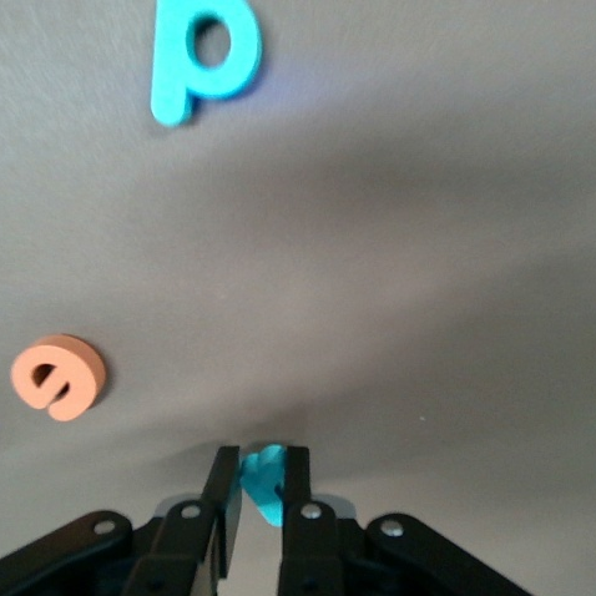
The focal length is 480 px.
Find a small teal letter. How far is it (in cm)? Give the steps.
Pixel: (182, 77)
Edge pixels: (153, 63), (259, 63)
Span in pixels = 259 - 153 = 106 px
True span ≈ 2.6 cm
Distance from the camera = focal length × true span / span in pixels = 480 × 2.6 / 106 = 11.8 cm
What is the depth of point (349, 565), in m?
0.106
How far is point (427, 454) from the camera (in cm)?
16.6
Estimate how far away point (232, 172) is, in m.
0.132
